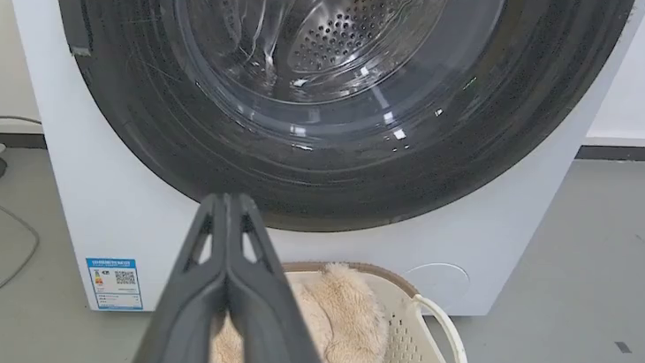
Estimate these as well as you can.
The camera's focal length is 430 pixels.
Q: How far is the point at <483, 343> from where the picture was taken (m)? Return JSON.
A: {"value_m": 0.719}
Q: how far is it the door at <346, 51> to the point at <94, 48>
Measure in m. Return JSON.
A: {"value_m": 0.266}
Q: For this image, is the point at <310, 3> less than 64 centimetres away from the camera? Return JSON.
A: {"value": true}
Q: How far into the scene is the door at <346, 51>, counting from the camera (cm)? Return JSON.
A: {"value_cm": 49.4}
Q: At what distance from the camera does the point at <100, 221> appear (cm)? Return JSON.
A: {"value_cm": 51.4}
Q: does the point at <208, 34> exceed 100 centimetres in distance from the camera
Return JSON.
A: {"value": false}
